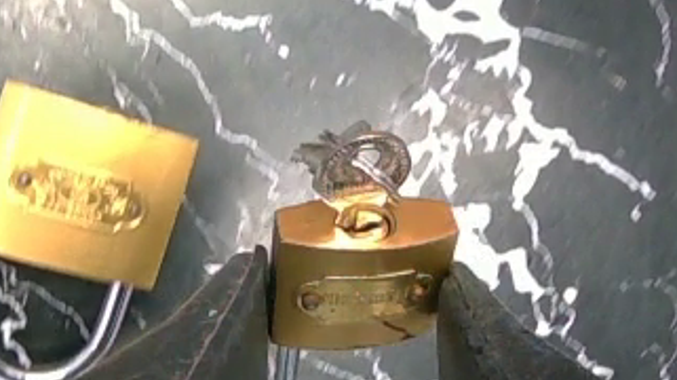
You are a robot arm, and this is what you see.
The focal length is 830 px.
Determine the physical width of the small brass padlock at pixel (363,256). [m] The breadth of the small brass padlock at pixel (363,256) is about 0.029 meters.
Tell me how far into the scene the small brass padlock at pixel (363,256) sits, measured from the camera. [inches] Along the camera's viewing axis, the small brass padlock at pixel (363,256) is 5.1 inches out.
